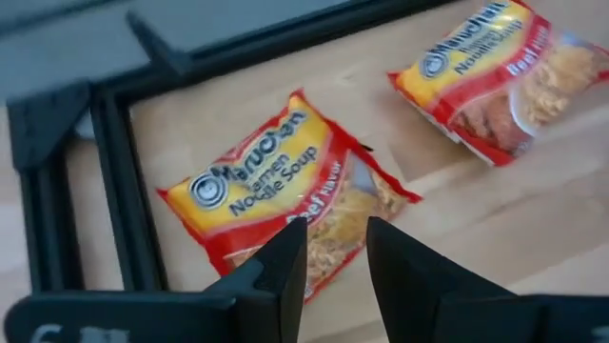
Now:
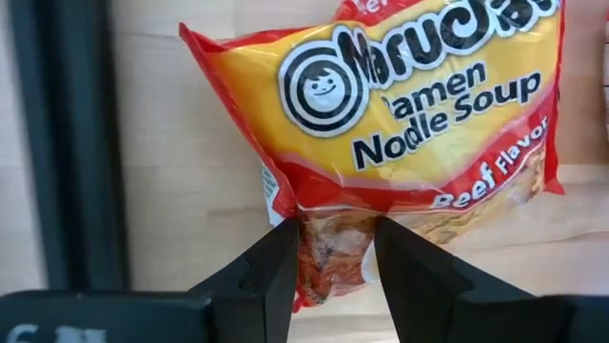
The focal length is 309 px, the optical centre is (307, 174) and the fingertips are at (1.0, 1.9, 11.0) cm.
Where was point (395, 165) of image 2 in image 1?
[255, 209]
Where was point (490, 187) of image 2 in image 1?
[321, 205]
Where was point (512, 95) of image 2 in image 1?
[307, 160]
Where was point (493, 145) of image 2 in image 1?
[315, 184]
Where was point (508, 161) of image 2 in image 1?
[329, 189]
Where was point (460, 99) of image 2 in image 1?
[282, 171]
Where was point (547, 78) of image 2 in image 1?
[319, 145]
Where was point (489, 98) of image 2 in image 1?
[298, 165]
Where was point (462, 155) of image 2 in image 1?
[298, 195]
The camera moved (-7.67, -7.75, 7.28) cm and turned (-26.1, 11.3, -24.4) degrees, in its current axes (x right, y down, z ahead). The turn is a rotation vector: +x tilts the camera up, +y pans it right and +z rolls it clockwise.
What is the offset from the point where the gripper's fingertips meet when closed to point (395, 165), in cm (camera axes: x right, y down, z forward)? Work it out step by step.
Same point in image 1: (255, 209)
Lens distortion: small
Corrected for the turn = (255, 209) rotated by (26.1, -11.3, 24.4) degrees = (205, 22)
Shift in x = 205 - 395 = -190 px
Pixels from centre = 205 - 307 = -102 px
Depth = (focal length × move right - pixels from centre × move ahead) / shift = (309 × (-7.67) - (-102) × 7.28) / (-190) = (-2370.03 - (-742.56)) / (-190) = -1627.47 / (-190) = 8.6 cm
Right of the camera = (x - centre x) × depth / focal length = (395 - 307) × 8.6 / 309 = 2.4 cm
Down from the camera = (y - centre y) × depth / focal length = (165 - 174) × 8.6 / 309 = -0.3 cm
From the fingertips = (right, down, depth) - fingertips = (2.4, -0.3, 8.6) - (1.0, 1.9, 11.0) = (1.4, -2.2, -2.4) cm
Between the fingers? no
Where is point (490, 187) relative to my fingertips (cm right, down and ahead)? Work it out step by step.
Same point in image 1: (321, 205)
Lens distortion: small
Corrected for the turn = (321, 205) rotated by (26.1, -11.3, 24.4) degrees = (276, 52)
Shift in x = 276 - 490 = -214 px
Pixels from centre = 276 - 307 = -31 px
Depth = (focal length × move right - pixels from centre × move ahead) / shift = (309 × (-7.67) - (-31) × 7.28) / (-214) = (-2370.03 - (-225.68)) / (-214) = -2144.35 / (-214) = 10.0 cm
Right of the camera = (x - centre x) × depth / focal length = (490 - 307) × 10.0 / 309 = 5.9 cm
Down from the camera = (y - centre y) × depth / focal length = (187 - 174) × 10.0 / 309 = 0.4 cm
From the fingertips = (right, down, depth) - fingertips = (5.9, 0.4, 10.0) - (1.0, 1.9, 11.0) = (4.9, -1.5, -1.0) cm
Between the fingers? maybe
